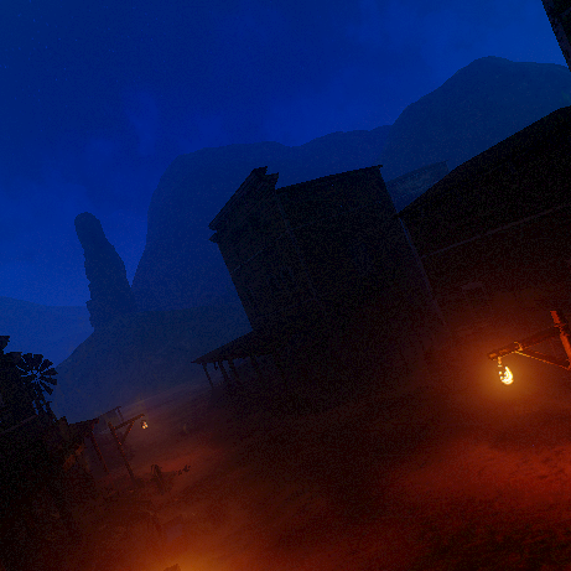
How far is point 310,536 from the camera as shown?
952 cm

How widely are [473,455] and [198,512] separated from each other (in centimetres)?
909

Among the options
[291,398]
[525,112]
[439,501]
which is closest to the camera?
[439,501]

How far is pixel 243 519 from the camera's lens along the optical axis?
455 inches

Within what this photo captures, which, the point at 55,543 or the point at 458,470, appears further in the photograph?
the point at 55,543

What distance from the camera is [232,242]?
28.5 m

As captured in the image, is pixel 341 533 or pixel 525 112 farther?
pixel 525 112

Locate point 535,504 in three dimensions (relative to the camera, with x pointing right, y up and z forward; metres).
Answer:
(4.99, -4.38, 7.81)

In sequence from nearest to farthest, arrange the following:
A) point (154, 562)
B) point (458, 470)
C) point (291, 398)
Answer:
1. point (458, 470)
2. point (154, 562)
3. point (291, 398)

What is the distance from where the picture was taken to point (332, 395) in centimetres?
2019

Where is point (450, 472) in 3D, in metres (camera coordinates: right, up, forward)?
(4.19, -4.77, 9.96)

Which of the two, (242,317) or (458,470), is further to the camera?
(242,317)

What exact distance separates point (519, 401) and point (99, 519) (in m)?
14.9

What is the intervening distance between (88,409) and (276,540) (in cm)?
6597

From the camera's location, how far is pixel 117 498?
1520 centimetres

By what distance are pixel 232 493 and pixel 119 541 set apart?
12.9 ft

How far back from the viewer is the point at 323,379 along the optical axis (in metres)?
21.0

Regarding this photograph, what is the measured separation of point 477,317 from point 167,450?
18.2 m

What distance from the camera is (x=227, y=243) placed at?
29252 mm

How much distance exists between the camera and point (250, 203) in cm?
2452

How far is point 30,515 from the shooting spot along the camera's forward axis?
30.6ft

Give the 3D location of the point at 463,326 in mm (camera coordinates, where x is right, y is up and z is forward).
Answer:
(6955, -1619, 15604)

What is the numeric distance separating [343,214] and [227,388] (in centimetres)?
1549
